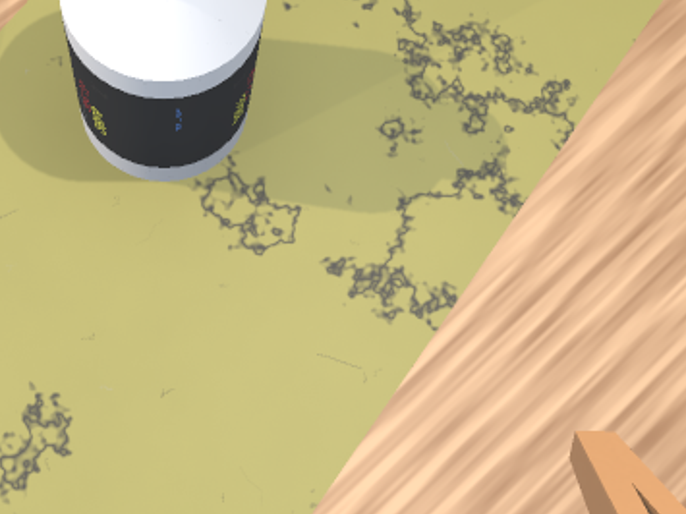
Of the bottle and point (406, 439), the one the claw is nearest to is the bottle.
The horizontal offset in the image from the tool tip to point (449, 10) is 10.9 cm right.
